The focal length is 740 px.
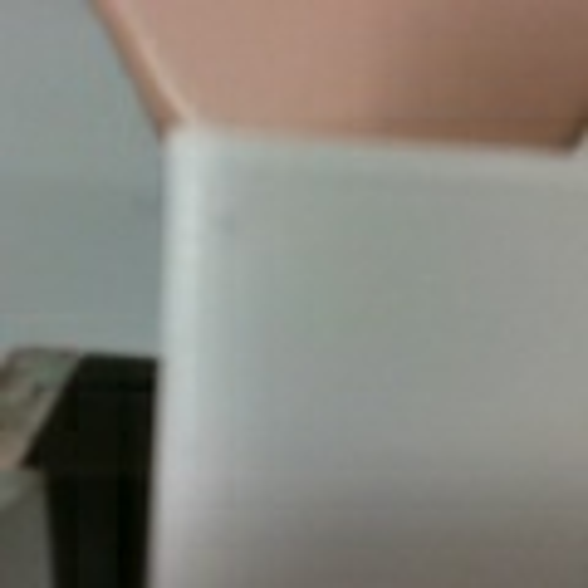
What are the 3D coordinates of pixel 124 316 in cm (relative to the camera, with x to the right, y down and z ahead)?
(-7.4, 0.0, 28.4)

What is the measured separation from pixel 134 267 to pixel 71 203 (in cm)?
3.3

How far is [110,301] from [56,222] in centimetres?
3.5

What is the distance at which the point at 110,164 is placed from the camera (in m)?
0.276

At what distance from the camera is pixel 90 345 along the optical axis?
0.922 ft

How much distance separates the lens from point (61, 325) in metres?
0.282

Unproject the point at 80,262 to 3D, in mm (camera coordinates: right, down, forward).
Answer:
(-90, -21, 283)

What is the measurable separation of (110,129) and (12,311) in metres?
0.077

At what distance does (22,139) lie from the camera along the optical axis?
273mm

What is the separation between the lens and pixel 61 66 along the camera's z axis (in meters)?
0.267

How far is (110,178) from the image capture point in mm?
277

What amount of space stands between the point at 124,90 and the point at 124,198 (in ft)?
0.126

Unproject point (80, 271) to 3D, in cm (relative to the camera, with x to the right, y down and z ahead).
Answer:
(-9.0, -1.7, 28.4)

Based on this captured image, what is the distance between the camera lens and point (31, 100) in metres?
0.269

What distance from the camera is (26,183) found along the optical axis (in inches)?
10.91

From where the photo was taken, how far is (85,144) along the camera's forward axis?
0.899ft
